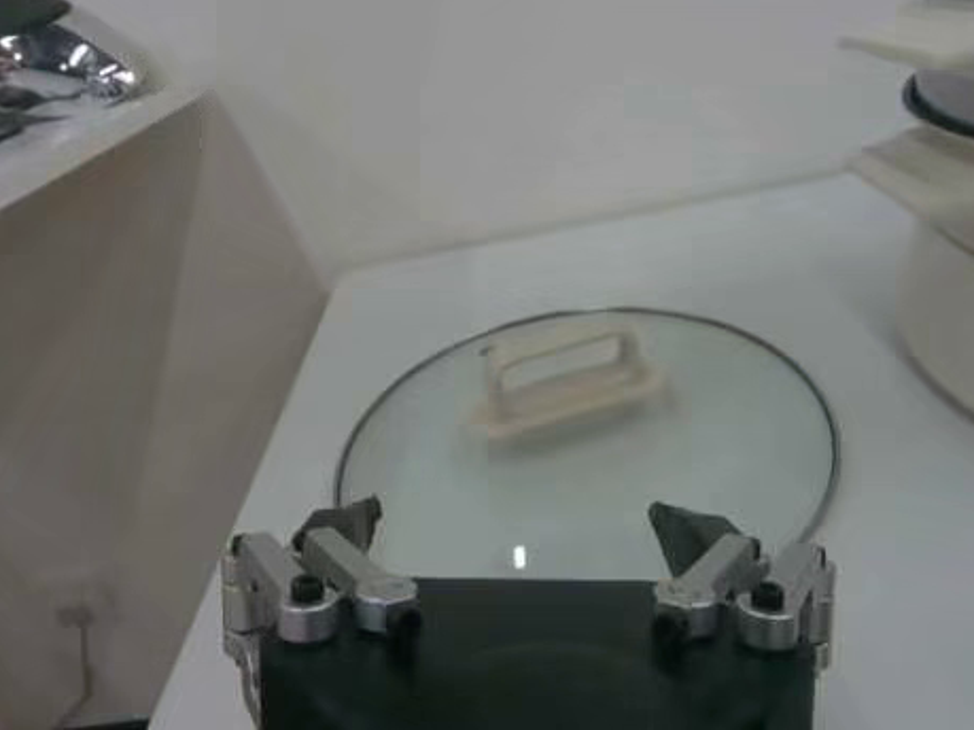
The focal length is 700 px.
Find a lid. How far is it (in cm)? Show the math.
Pixel: (584, 416)
Edge pixels: (349, 443), (837, 443)
Apparent size = 837 - 349 = 488 px
True size ≈ 28.3 cm
Distance = focal length · true size / apparent size = 700 · 28.3 / 488 = 40.6 cm
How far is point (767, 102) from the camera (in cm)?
62.6
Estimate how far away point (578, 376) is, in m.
0.397
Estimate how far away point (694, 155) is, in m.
0.648
